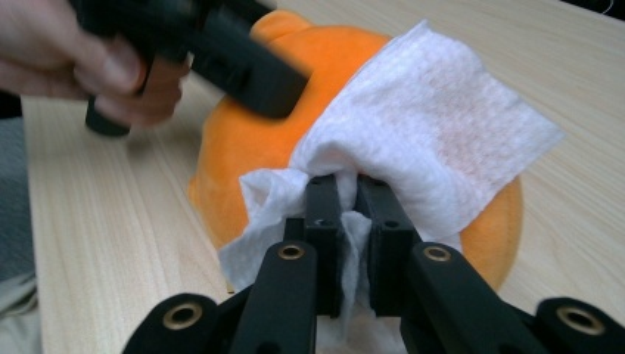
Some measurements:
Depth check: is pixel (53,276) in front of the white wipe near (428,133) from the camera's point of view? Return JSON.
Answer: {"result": false}
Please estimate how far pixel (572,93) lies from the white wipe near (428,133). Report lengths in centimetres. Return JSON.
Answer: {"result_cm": 26.8}
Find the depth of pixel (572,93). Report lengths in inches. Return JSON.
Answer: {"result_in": 10.9}
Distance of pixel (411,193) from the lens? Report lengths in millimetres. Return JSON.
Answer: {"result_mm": 94}
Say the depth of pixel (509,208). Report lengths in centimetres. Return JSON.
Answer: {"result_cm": 9.9}
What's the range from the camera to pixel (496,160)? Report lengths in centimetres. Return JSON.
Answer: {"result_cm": 9.7}
